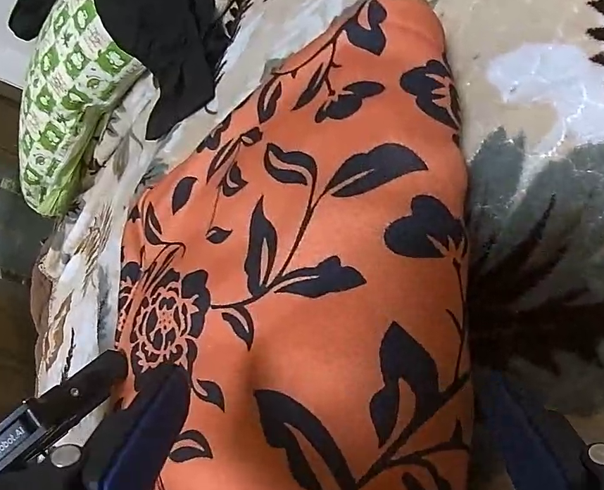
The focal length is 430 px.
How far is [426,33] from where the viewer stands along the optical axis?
0.524ft

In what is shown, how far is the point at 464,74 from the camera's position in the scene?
176 millimetres

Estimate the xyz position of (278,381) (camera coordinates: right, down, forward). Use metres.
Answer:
(-0.008, 0.044, 0.134)

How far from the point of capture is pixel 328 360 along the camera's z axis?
0.12m

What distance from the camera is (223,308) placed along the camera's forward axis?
17.4 centimetres

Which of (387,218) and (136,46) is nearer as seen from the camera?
(387,218)

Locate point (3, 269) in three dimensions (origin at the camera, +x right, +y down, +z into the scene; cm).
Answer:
(-76.6, 6.2, 91.6)

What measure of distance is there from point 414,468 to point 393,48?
0.15m

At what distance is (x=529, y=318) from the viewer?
128 mm

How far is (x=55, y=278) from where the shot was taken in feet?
2.15

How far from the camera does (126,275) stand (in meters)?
0.27

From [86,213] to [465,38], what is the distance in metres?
0.58

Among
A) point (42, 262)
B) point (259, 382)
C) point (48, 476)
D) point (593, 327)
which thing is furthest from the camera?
point (42, 262)

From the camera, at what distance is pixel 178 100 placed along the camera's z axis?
1.384 ft

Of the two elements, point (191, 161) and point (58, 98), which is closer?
point (191, 161)

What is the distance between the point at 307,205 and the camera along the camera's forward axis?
14.9 cm

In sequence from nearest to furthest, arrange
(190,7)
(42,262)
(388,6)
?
(388,6) → (190,7) → (42,262)

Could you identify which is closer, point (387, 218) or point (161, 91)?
point (387, 218)

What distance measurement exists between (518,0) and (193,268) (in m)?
0.20

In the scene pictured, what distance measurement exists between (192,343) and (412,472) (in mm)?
117

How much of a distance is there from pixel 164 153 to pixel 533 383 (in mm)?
371

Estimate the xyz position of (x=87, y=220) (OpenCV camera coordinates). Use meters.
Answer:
(-0.328, -0.037, 0.603)

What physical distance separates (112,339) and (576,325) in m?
0.33
